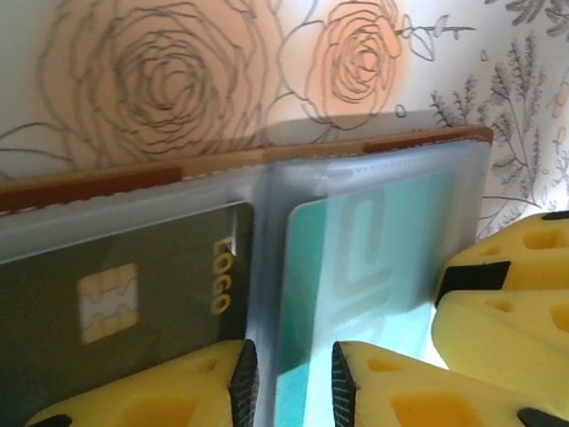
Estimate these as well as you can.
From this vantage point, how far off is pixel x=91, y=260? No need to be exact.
It's about 6 cm away.
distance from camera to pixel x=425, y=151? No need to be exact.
I'd say 11 cm.
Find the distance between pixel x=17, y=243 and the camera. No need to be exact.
Depth: 6 cm.
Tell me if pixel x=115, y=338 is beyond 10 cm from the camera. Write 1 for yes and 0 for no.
0
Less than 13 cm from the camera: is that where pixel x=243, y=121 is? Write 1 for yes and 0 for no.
1
